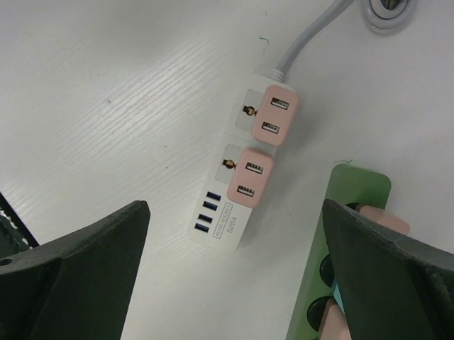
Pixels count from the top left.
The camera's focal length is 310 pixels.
Do the jaws appear to the right of the pink USB plug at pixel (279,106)? (Y/N)
=> N
From what you can see on screen, is the pink USB plug up or down from the white power strip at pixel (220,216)?
=> up
In this photo, is the gripper on the left or the right side of the white power strip?
=> right
